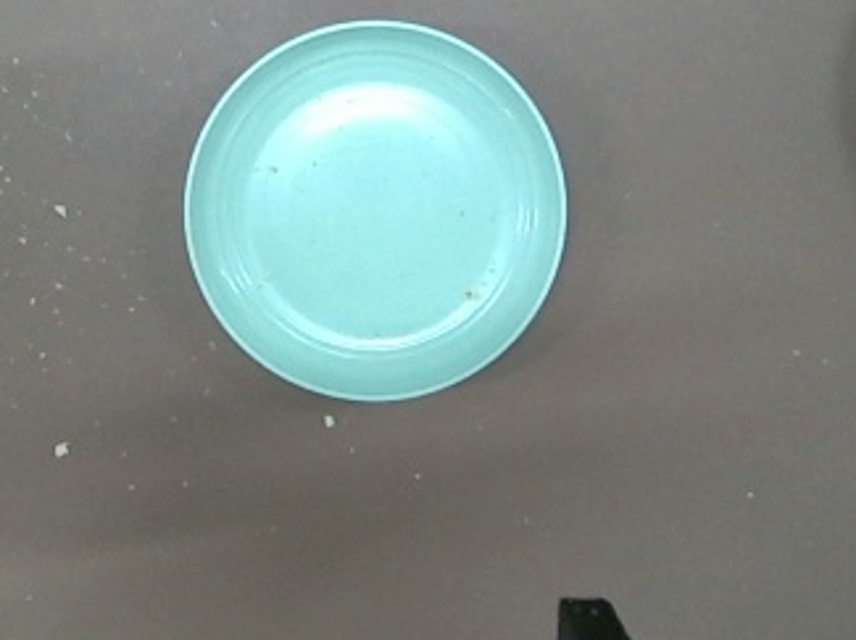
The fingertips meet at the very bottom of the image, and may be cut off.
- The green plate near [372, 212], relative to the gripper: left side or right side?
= right
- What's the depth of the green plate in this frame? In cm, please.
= 54.3
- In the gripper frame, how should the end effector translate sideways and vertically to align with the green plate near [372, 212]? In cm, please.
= right by 3.5, then up by 4.1
